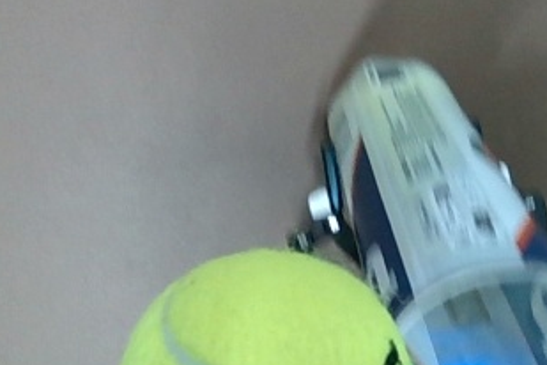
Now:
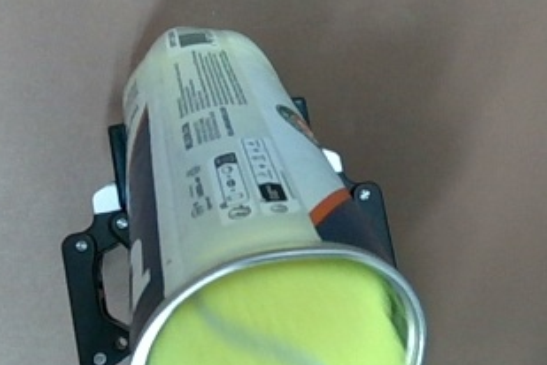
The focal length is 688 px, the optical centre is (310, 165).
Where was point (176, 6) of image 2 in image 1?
[369, 41]
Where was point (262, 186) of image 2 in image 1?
[474, 214]
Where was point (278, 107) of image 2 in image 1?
[469, 140]
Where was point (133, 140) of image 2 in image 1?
[351, 163]
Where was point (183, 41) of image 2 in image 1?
[382, 78]
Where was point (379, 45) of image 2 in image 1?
[542, 66]
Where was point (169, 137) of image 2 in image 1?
[389, 167]
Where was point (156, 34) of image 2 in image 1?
[353, 63]
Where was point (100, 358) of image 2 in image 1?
hidden
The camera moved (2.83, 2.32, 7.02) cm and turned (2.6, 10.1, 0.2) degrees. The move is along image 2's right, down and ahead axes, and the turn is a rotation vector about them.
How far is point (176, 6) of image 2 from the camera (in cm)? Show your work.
Same point in image 1: (369, 41)
Lens distortion: small
Without the rotation = (369, 41) rotated by (-2.6, -10.1, -0.2) degrees = (247, 73)
Disparity in x = 247 - 176 = 71 px
Pixels from centre = 247 - 310 = -63 px
Depth = (focal length * move right - pixels from centre * move ahead) / disparity = (688 * 2.83 - (-63) * 7.02) / 71 = (1947.04 - (-442.26)) / 71 = 2389.3 / 71 = 33.7 cm
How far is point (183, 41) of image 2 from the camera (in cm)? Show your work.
Same point in image 1: (382, 78)
Lens distortion: small
Without the rotation = (382, 78) rotated by (-2.6, -10.1, -0.2) degrees = (260, 110)
Disparity in x = 260 - 183 = 77 px
Pixels from centre = 260 - 310 = -50 px
Depth = (focal length * move right - pixels from centre * move ahead) / disparity = (688 * 2.83 - (-50) * 7.02) / 77 = (1947.04 - (-351)) / 77 = 2298.04 / 77 = 29.8 cm
